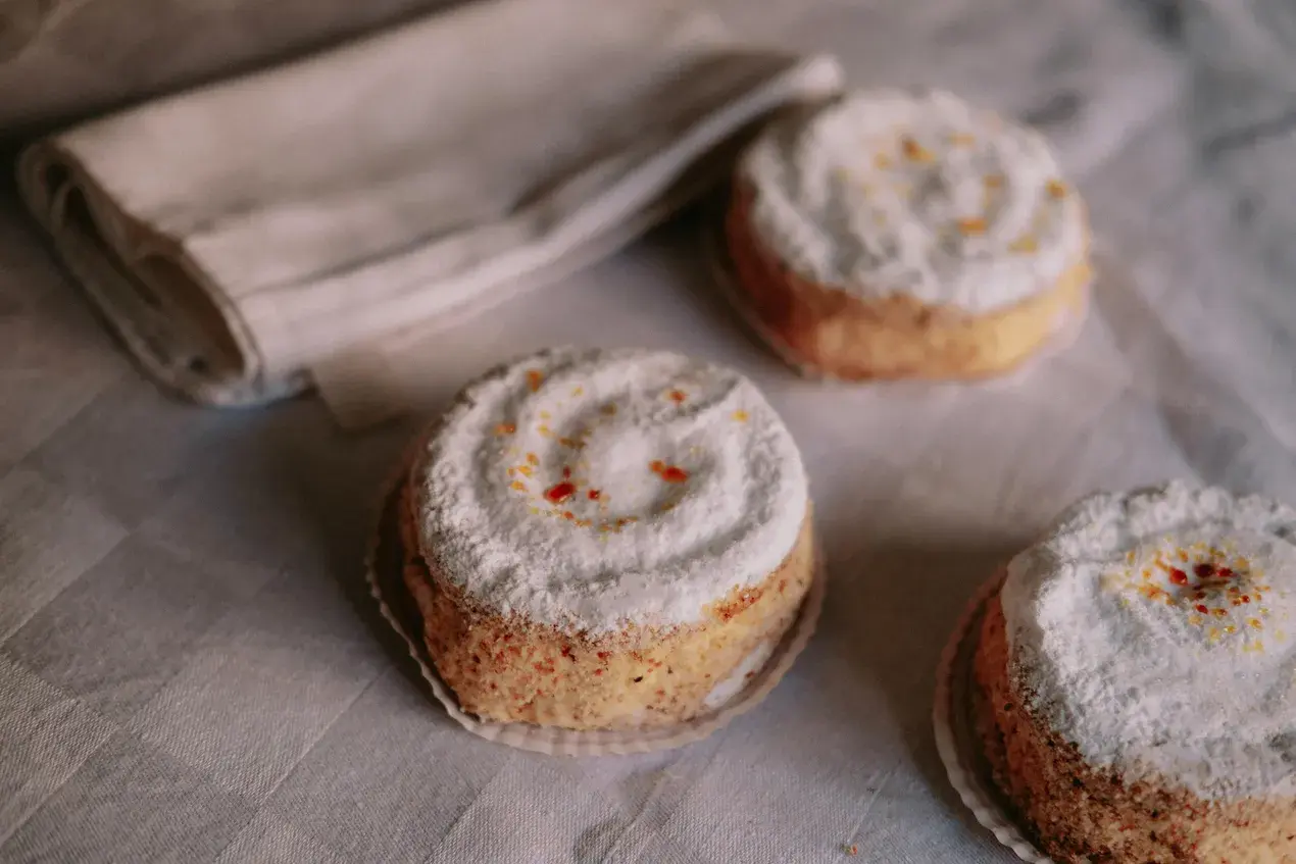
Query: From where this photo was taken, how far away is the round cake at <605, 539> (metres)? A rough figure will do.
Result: The depth is 0.30 metres.
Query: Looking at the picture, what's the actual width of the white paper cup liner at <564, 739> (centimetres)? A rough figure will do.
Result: Approximately 7 centimetres.
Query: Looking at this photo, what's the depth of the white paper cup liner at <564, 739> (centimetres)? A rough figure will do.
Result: Looks like 31 centimetres.
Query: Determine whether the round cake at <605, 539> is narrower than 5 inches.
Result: Yes
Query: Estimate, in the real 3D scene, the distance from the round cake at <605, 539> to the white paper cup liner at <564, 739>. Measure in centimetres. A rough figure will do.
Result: The distance is about 4 centimetres.
